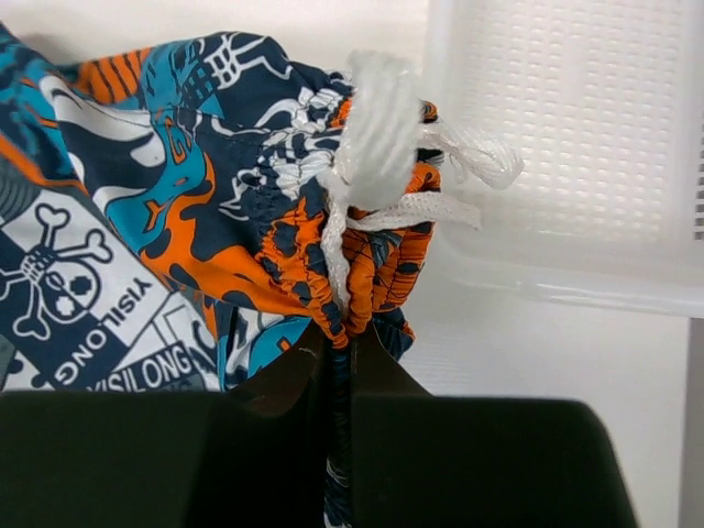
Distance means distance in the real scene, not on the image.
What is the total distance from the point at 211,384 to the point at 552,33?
367mm

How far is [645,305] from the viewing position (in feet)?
1.122

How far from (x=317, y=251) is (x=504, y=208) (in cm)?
25.7

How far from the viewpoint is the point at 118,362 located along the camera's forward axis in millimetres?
292

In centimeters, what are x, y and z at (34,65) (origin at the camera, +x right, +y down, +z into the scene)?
(-18.6, -11.1, 24.3)

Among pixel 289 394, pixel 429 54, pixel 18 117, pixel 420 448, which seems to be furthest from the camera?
pixel 429 54

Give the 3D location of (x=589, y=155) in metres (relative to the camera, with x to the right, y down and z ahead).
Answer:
(0.179, -0.083, 0.338)

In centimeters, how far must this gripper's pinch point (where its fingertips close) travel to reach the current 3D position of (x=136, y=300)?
20.8

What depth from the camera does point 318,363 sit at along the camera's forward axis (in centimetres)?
9.5

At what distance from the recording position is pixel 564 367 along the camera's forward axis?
0.337 metres

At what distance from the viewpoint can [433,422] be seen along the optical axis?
0.033 meters

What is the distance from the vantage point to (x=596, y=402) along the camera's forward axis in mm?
339

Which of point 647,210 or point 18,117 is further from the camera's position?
point 647,210

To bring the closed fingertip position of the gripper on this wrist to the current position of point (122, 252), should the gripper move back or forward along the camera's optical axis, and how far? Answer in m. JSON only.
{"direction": "forward", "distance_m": 0.147}

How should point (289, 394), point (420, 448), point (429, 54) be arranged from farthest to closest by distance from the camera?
point (429, 54), point (289, 394), point (420, 448)

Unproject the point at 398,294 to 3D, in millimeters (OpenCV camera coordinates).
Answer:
(12, 11, 139)

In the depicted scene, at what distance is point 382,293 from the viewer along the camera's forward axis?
13.3cm

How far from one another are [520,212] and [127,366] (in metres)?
0.307

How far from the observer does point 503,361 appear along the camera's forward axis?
333mm

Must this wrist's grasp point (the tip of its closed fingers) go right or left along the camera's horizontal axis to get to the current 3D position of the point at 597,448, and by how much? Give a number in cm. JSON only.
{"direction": "right", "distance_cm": 2.3}

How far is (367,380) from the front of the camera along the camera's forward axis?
84 millimetres

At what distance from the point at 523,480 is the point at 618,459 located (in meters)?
0.392

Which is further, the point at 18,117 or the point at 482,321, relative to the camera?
the point at 482,321

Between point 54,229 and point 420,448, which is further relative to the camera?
point 54,229

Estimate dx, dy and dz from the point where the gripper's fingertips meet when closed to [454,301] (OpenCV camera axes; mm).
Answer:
(77, 12, 182)

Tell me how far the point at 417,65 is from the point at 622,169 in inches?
7.15

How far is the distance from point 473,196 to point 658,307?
0.176 metres
